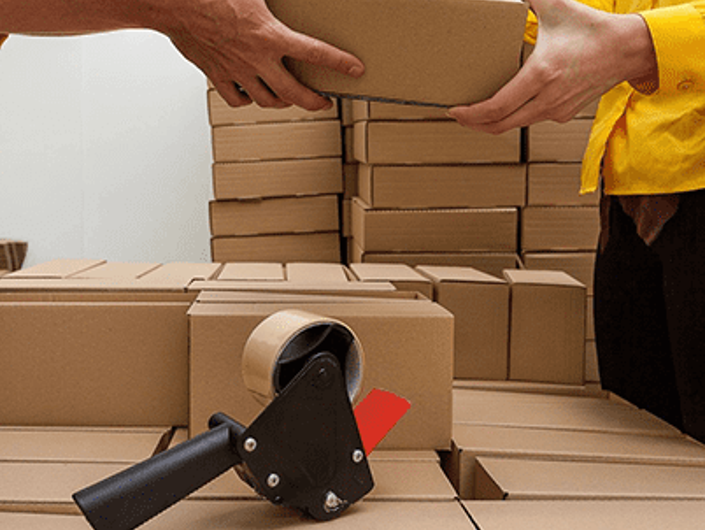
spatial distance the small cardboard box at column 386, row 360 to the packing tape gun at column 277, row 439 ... 21.4 centimetres
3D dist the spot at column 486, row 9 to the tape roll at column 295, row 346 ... 33.3 centimetres
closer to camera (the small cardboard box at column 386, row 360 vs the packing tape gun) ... the packing tape gun
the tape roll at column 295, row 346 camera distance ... 101.2 centimetres
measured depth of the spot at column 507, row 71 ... 111.6 centimetres
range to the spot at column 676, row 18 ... 113.8 centimetres
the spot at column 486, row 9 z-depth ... 106.4 centimetres
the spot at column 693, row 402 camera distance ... 121.3 centimetres
